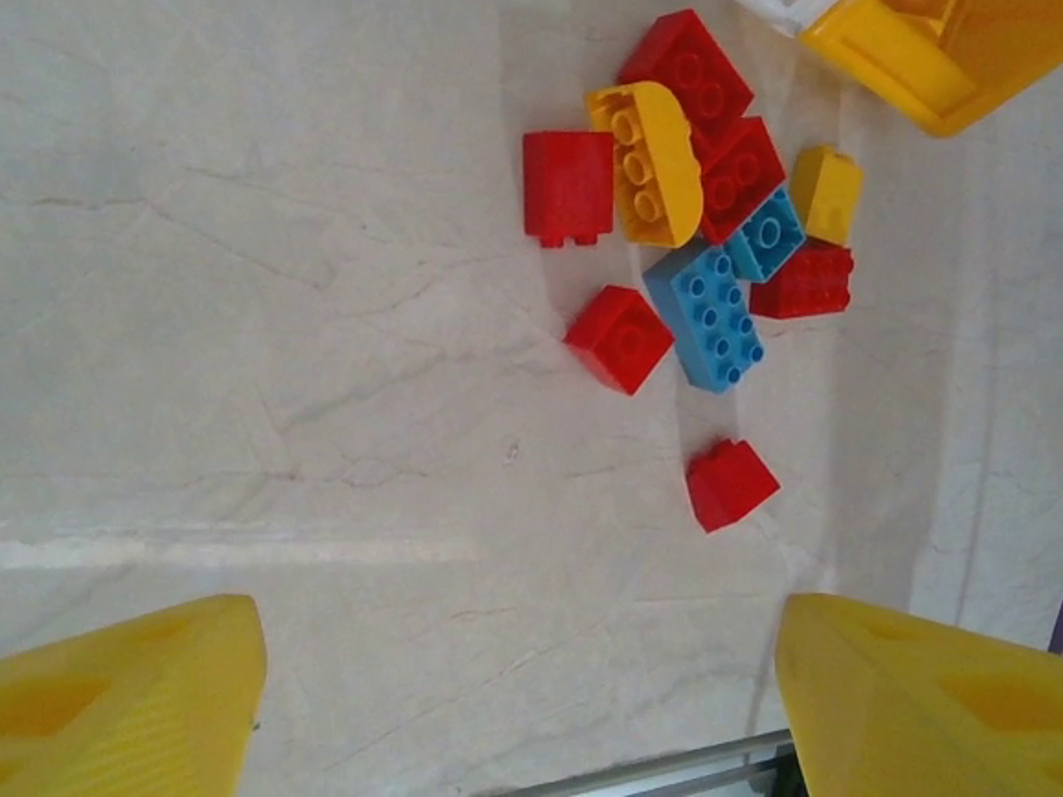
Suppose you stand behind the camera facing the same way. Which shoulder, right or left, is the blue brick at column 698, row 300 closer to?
Right
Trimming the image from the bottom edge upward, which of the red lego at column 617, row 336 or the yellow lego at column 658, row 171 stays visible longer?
The yellow lego
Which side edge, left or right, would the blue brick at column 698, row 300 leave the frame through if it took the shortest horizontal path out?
Right
